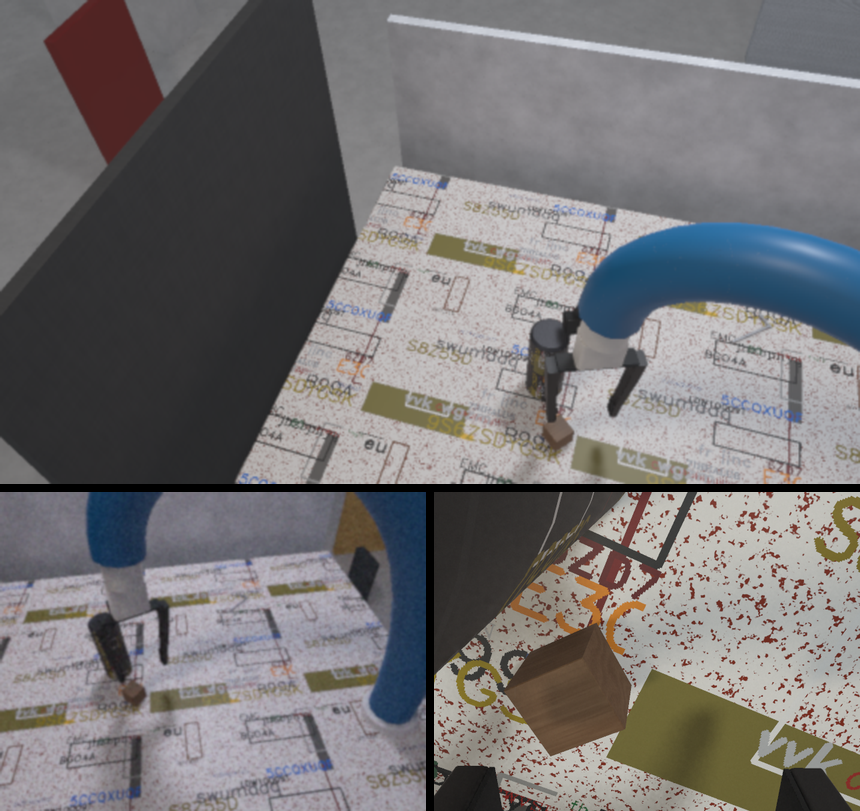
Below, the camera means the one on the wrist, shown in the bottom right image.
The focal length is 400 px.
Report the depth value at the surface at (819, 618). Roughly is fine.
Approximately 15 centimetres.
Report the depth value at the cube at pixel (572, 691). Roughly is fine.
Approximately 13 centimetres.
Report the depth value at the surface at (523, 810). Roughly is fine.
Approximately 20 centimetres.
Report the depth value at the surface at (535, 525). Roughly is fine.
Approximately 3 centimetres.
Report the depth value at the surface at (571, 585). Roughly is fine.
Approximately 15 centimetres.
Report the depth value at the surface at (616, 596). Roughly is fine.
Approximately 15 centimetres.
